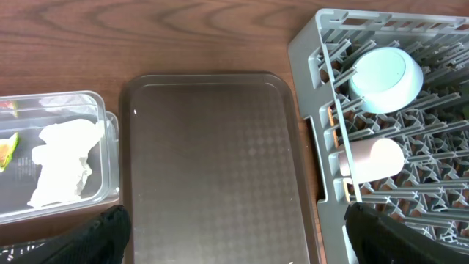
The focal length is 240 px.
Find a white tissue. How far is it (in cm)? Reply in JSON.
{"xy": [70, 138], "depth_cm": 32.7}
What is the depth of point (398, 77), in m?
0.378
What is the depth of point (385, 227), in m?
0.071
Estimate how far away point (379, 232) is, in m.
0.074
